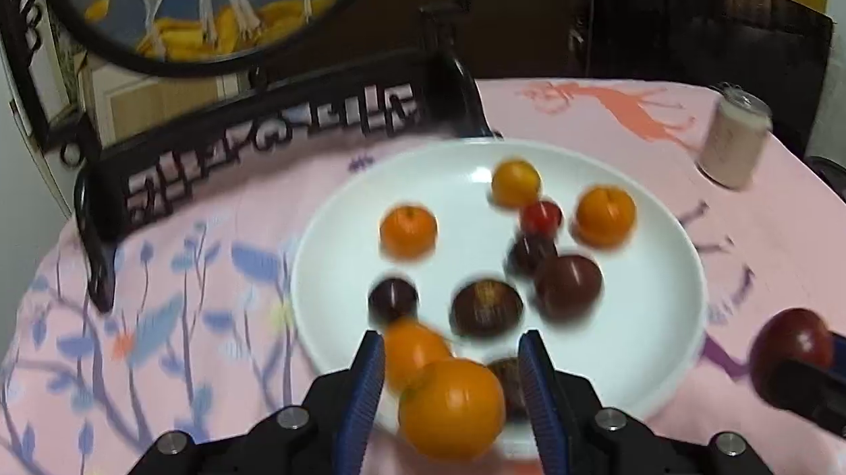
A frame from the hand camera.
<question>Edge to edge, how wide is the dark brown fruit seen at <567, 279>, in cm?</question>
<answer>3.8</answer>
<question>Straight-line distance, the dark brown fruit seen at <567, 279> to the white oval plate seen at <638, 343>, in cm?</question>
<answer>6.0</answer>
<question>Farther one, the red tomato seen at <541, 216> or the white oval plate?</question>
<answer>red tomato</answer>
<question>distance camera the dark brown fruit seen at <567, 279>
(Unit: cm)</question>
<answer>22.2</answer>
